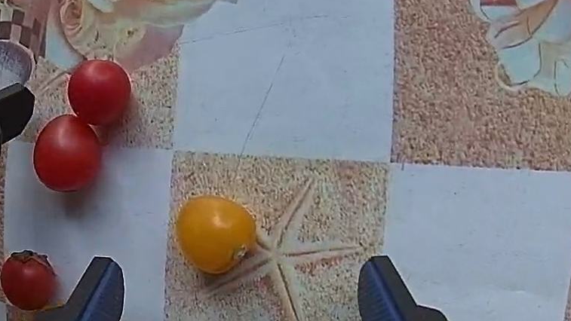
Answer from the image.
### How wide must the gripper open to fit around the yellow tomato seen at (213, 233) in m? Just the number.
0.02

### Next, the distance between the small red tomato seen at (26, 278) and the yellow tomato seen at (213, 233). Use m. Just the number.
0.07

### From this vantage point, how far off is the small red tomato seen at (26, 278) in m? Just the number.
0.14

